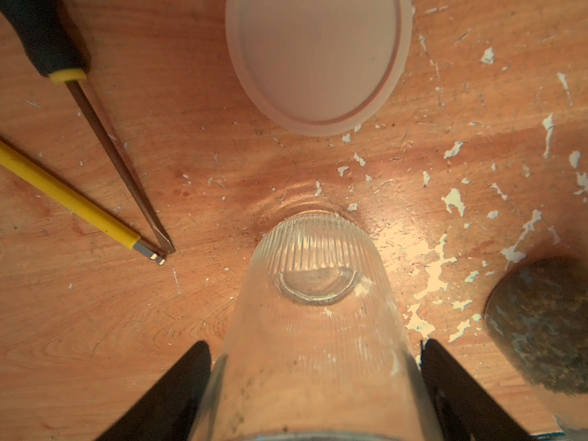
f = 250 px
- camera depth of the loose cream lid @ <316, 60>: 111 mm
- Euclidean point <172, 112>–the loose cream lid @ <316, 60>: 81 mm
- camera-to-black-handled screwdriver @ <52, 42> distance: 116 mm
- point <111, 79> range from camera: 134 mm
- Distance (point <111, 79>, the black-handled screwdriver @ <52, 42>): 22 mm
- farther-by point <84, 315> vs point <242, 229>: 35 mm
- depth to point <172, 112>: 137 mm
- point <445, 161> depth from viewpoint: 136 mm
